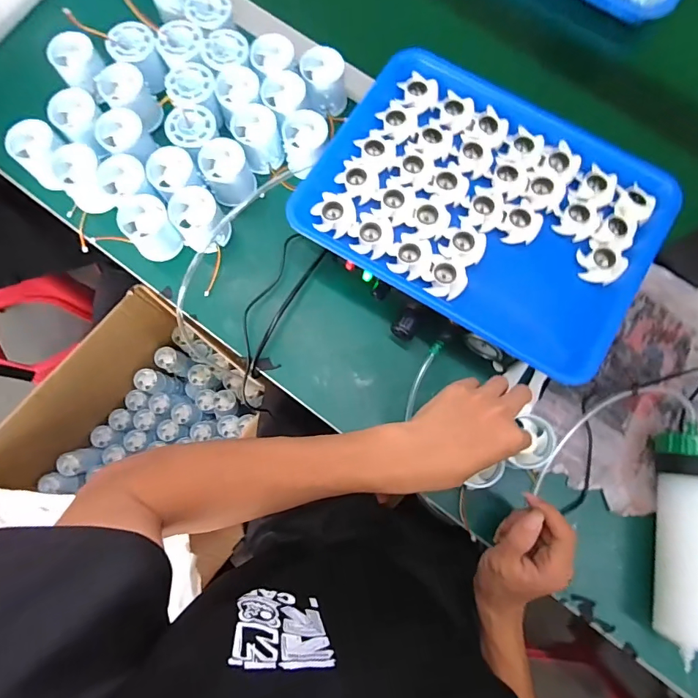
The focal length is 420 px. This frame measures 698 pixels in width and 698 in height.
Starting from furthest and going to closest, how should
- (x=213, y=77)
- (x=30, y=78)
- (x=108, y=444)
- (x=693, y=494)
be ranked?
(x=108, y=444) → (x=30, y=78) → (x=213, y=77) → (x=693, y=494)

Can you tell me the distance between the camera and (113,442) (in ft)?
3.38

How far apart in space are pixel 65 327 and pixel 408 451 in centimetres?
147.4

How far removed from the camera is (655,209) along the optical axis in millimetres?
431

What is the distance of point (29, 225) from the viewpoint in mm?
811

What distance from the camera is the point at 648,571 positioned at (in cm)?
41.5

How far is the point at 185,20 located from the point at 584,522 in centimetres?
73.8

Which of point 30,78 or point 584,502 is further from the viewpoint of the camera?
point 30,78

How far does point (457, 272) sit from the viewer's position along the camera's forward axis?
41.2cm

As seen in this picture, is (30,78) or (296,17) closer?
(30,78)

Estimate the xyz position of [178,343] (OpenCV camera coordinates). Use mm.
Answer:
(-409, -11, 1023)

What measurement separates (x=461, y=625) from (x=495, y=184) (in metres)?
0.45

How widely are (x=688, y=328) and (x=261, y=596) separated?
523 millimetres

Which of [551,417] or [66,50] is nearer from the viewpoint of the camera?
[551,417]

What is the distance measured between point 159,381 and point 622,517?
959mm

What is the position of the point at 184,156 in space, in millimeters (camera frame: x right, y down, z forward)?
(-185, -217, 492)

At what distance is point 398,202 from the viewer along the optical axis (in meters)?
0.43

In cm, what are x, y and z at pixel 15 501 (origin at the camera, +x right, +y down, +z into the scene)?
(-56.2, 25.9, 71.3)

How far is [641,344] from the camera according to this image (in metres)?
0.47

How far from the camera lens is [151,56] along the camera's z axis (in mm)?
524

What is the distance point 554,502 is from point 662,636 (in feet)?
0.50

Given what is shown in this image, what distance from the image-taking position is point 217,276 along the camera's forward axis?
50.2 cm

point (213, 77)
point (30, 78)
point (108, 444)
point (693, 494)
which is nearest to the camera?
point (693, 494)
